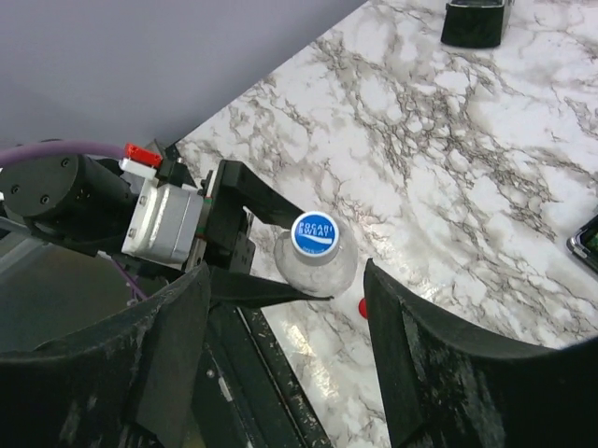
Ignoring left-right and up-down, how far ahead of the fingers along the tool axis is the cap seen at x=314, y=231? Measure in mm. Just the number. 57
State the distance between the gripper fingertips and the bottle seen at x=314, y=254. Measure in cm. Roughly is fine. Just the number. 7
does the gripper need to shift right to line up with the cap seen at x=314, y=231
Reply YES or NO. YES
